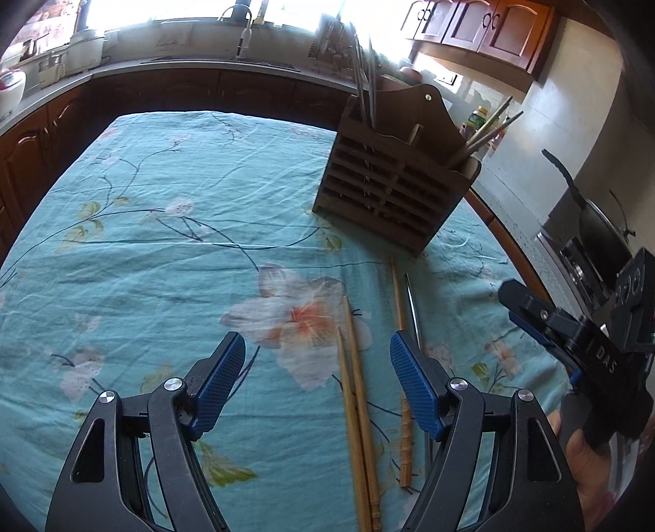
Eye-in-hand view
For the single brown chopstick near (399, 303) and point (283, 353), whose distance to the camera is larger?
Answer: I think the single brown chopstick near (399, 303).
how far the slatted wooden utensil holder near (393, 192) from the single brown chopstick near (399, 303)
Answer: My estimate is 11.4 cm.
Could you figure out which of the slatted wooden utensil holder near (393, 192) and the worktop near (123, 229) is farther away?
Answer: The slatted wooden utensil holder.
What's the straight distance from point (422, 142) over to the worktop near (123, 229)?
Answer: Just about 33.1 cm.
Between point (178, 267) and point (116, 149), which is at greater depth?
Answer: That's point (116, 149).
